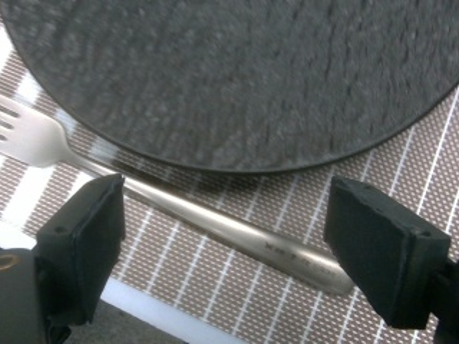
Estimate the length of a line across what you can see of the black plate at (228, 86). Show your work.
Physical size ~ 15.1 cm
Opposite edges: (43, 86), (453, 86)
Size in the image = 453 - 43 = 410 px
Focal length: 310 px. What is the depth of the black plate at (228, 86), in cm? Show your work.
Depth = focal length * physical size / size in the image = 310 * 15.1 / 410 = 11.4 cm
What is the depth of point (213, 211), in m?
0.13
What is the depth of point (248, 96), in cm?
12.3
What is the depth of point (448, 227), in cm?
12.6
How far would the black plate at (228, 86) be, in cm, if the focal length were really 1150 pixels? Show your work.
Depth = focal length * physical size / size in the image = 1150 * 15.1 / 410 = 42.4 cm
